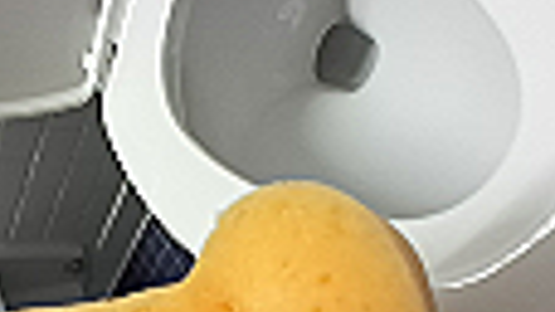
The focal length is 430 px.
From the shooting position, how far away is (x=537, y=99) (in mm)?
208

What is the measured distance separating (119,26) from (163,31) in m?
0.056

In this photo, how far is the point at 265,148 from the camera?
1.648ft

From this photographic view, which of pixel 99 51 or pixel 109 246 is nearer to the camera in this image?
pixel 99 51

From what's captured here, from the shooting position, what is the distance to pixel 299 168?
1.589 feet

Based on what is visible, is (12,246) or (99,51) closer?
(99,51)

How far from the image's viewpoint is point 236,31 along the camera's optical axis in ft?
1.659

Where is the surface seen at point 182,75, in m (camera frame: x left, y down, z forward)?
(0.103, -0.086, 0.457)

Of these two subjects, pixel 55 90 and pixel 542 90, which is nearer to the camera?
pixel 542 90

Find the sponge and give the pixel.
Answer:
(314,275)

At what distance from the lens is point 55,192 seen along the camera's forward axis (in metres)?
0.917

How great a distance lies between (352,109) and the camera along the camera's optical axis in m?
0.533

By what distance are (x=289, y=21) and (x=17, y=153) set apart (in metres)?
0.603

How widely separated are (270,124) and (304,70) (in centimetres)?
10.9

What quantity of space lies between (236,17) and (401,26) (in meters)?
0.187

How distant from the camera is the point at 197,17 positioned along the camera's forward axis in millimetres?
451

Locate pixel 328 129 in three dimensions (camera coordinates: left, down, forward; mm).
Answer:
(-61, -32, 527)

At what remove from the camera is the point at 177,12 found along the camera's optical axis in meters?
0.418
